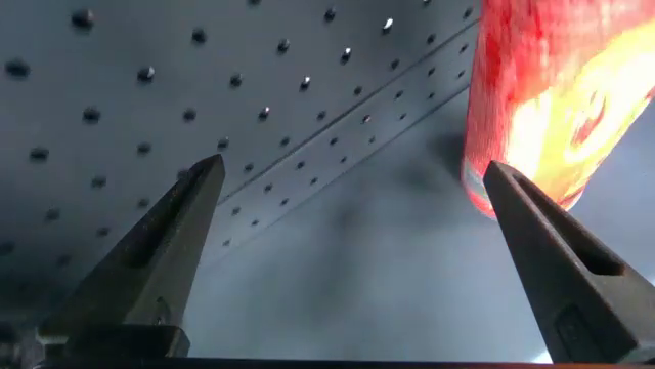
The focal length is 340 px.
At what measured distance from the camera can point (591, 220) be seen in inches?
7.43

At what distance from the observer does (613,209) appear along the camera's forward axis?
0.188m

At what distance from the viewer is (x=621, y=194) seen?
0.190m

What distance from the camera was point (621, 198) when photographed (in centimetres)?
18.9

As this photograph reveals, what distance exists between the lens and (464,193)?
0.694 feet

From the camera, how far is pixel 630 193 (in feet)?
0.621

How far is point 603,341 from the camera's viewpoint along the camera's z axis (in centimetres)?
7.1
